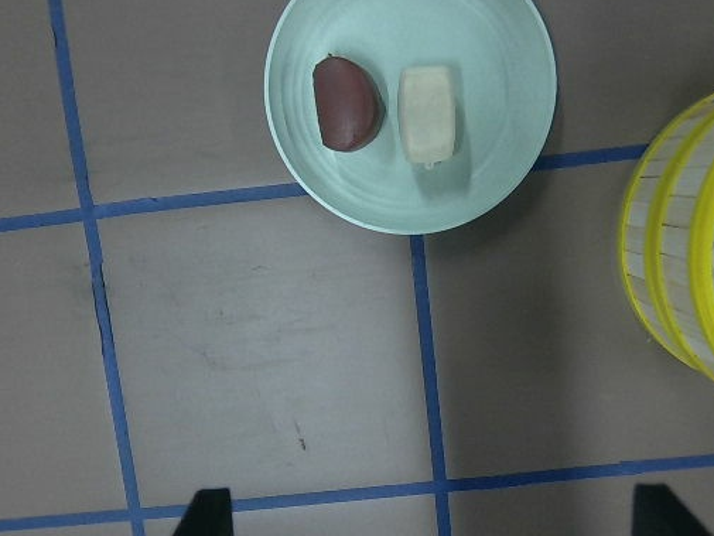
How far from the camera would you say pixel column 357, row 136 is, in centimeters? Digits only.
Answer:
44.1
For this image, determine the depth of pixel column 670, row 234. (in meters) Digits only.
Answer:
0.397
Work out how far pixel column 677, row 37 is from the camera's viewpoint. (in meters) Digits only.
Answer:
0.458
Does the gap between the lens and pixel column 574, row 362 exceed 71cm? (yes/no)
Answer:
No.
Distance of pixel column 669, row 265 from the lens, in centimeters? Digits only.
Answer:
39.8
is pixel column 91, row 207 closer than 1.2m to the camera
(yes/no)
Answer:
Yes.
